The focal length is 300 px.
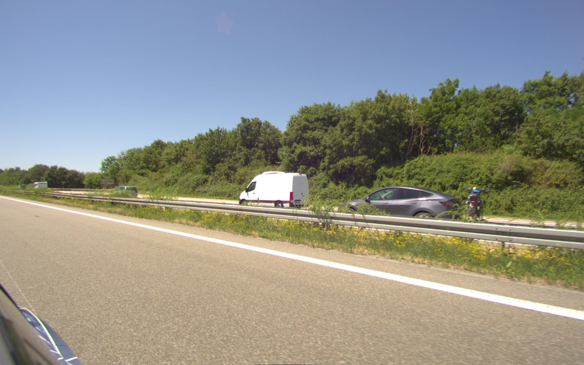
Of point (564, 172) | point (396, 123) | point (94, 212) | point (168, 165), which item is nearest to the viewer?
point (94, 212)

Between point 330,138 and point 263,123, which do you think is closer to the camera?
point 330,138

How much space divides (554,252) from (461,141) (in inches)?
1402

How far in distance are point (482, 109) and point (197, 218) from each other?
34.5 metres

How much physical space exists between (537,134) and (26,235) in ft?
115

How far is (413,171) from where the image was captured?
3031cm

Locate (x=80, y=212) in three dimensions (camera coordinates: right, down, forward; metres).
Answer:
(-12.13, 1.76, 17.77)

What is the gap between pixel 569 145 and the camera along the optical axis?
25332mm

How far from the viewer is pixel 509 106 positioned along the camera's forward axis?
36154 mm

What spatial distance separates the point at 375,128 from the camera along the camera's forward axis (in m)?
32.6

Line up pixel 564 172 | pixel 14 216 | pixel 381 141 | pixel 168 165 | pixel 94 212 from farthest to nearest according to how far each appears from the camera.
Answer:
pixel 168 165
pixel 381 141
pixel 564 172
pixel 94 212
pixel 14 216

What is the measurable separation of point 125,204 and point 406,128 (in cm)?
3152

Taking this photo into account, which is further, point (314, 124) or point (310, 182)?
point (314, 124)

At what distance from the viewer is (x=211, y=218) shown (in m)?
12.2

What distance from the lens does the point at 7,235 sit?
30.3 feet

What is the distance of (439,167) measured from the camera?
28661mm

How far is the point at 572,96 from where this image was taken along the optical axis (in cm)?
3890

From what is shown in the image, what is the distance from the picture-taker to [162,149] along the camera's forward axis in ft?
261

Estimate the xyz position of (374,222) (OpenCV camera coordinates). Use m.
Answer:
(2.20, 1.01, 7.64)

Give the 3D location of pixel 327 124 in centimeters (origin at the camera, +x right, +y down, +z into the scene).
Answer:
(531, -748, 4072)

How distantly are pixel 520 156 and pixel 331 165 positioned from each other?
17991 mm

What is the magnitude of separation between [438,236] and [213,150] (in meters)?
52.9

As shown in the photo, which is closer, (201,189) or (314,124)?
(314,124)
